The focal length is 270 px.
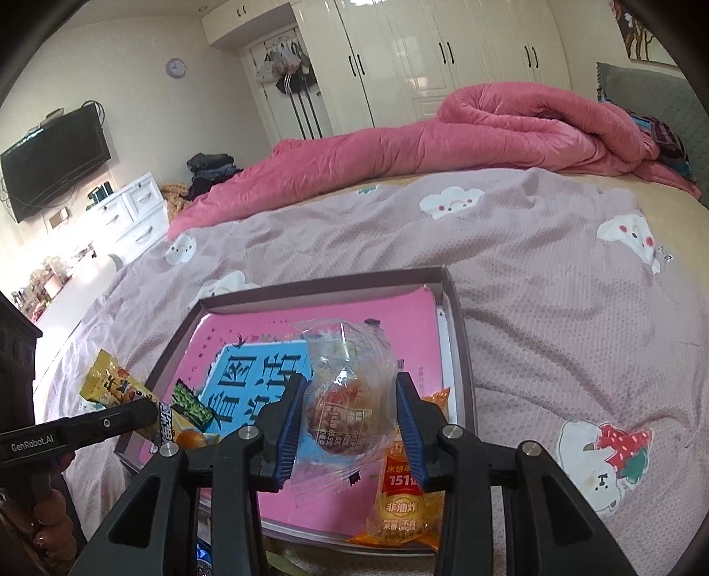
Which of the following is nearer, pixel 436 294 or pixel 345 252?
pixel 436 294

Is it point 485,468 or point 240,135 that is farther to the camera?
point 240,135

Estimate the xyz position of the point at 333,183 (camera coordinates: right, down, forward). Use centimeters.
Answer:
(-4.3, -30.4, 60.6)

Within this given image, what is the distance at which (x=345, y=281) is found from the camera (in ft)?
0.884

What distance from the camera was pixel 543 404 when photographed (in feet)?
0.474

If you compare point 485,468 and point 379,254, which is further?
point 379,254

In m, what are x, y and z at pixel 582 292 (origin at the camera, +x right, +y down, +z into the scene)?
(0.207, -0.016, 0.178)

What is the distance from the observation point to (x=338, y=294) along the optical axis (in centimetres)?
27.6

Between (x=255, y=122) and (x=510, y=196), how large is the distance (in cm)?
326.7

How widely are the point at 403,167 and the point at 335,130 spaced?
2075mm

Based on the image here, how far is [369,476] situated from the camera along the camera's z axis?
0.149 m

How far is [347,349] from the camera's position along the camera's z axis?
0.341 ft

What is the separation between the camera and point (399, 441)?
131mm

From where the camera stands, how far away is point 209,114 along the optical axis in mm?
1836

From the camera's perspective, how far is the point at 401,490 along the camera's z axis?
0.111 metres

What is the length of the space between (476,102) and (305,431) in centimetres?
97.4

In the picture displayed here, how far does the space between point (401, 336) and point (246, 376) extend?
14.7 centimetres

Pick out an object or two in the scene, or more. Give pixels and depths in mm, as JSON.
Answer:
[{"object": "bed", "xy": [554, 319], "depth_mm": 175}]
